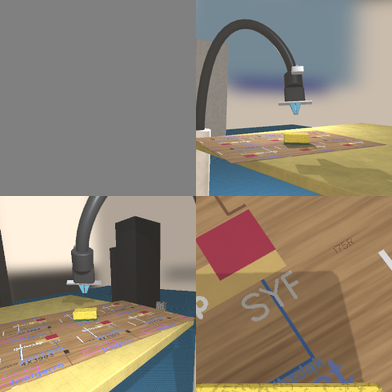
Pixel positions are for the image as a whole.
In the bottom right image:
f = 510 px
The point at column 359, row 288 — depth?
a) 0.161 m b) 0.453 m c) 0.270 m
c
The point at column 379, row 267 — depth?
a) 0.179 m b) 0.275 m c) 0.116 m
b
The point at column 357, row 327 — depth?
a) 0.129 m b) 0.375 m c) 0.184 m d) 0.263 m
d
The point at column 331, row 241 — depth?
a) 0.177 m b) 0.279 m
b
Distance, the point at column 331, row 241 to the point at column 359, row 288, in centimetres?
3.0 cm
